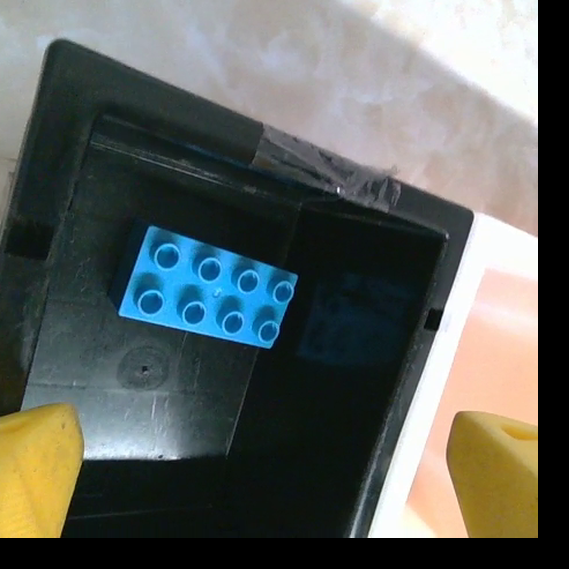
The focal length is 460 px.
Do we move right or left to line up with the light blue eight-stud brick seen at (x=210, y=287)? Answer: Left.
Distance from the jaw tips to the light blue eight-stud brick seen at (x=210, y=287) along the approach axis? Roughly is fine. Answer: 71 millimetres.
